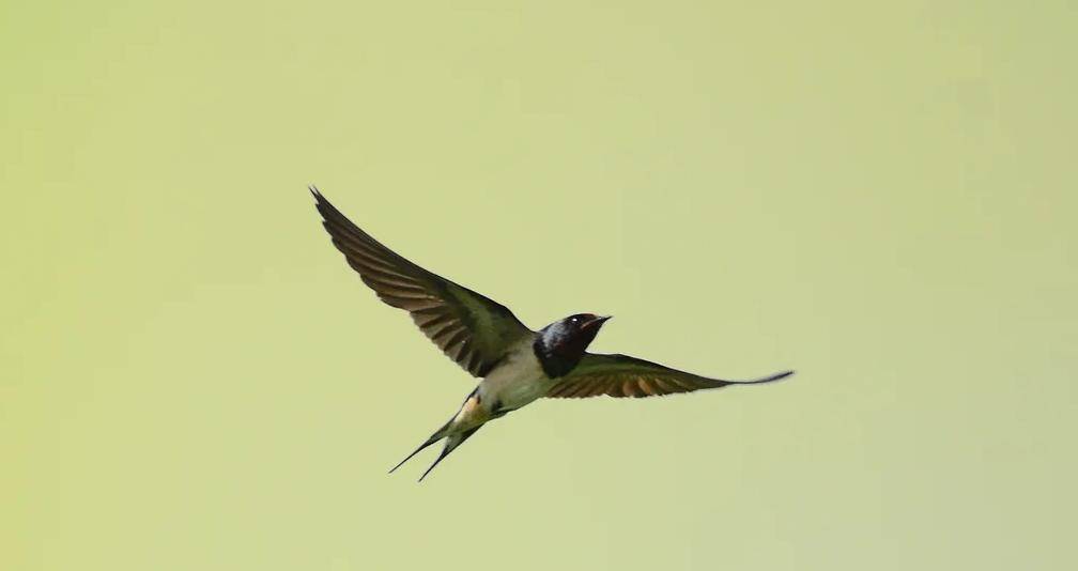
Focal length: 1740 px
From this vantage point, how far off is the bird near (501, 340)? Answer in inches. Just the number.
41.1
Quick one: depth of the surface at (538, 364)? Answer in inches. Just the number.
40.3
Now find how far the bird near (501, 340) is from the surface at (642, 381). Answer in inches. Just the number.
4.6
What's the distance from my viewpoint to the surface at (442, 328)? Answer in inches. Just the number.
41.2
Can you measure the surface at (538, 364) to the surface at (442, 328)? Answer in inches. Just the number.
2.6
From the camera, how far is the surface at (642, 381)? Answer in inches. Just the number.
43.9
